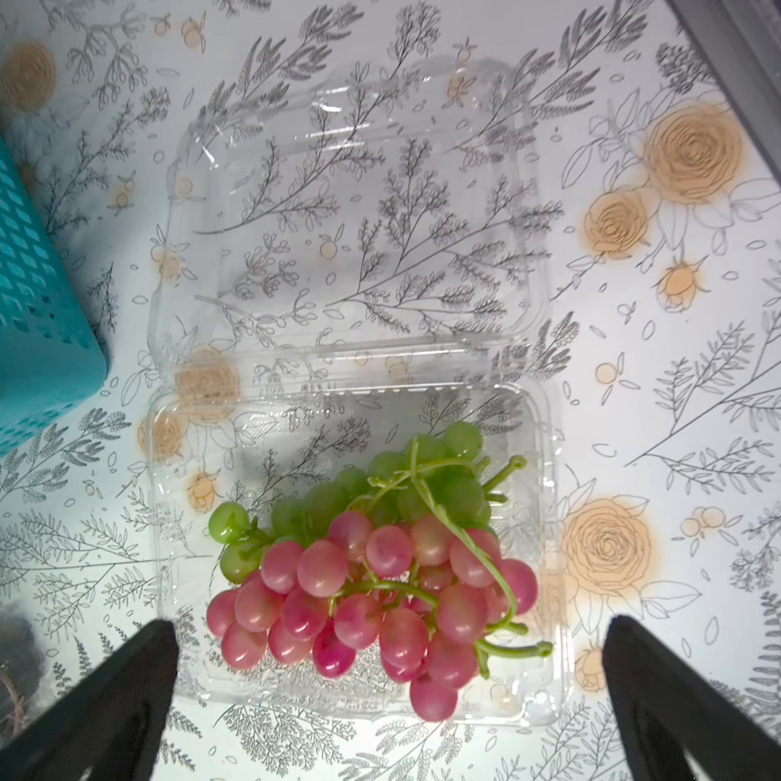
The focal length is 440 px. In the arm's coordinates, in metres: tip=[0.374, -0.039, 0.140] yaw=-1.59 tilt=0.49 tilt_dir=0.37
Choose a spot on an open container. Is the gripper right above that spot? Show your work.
Open container: pixel (548, 474)
Spot straight below the gripper: (424, 533)
Gap right in the picture ≈ 0.054 m
Gap up in the picture ≈ 0.013 m
Picture right, in the arm's axes = (cos(yaw), sin(yaw)) = (cos(-1.59), sin(-1.59)) = (-0.019, -1.000)
Picture up, in the arm's axes = (-sin(yaw), cos(yaw)) = (1.000, -0.019)
Move = gap right · picture right + gap up · picture up = 0.054 · (-0.019, -1.000) + 0.013 · (1.000, -0.019) = (0.012, -0.054) m
New position = tip + move = (0.374, -0.039) + (0.012, -0.054) = (0.386, -0.093) m
Length of the move = √(0.012² + (-0.054)²) = 0.055 m
Lined up (within 0.02 m)? 0.055 ≥ 0.02, so no
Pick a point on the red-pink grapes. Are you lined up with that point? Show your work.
Red-pink grapes: pixel (363, 596)
Spot straight below the gripper: (424, 533)
Gap right in the picture ≈ -0.023 m
Gap up in the picture ≈ -0.022 m
Picture right, in the arm's axes = (cos(yaw), sin(yaw)) = (cos(-1.59), sin(-1.59)) = (-0.019, -1.000)
Picture up, in the arm's axes = (-sin(yaw), cos(yaw)) = (1.000, -0.019)
Move = gap right · picture right + gap up · picture up = -0.023 · (-0.019, -1.000) + (-0.022) · (1.000, -0.019) = (-0.022, 0.023) m
New position = tip + move = (0.374, -0.039) + (-0.022, 0.023) = (0.352, -0.016) m
Length of the move = √((-0.022)² + 0.023²) = 0.032 m
Lined up (within 0.02 m)? 0.032 ≥ 0.02, so no
